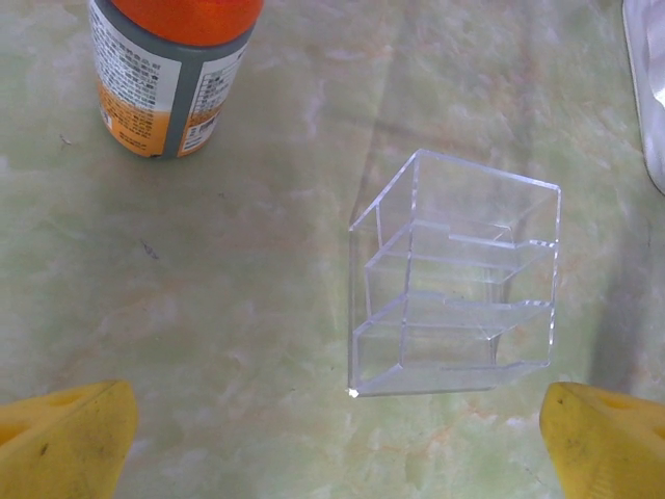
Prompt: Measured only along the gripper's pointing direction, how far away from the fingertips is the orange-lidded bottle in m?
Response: 0.069 m.

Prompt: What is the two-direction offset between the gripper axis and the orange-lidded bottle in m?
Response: 0.053 m to the left, then 0.064 m up.

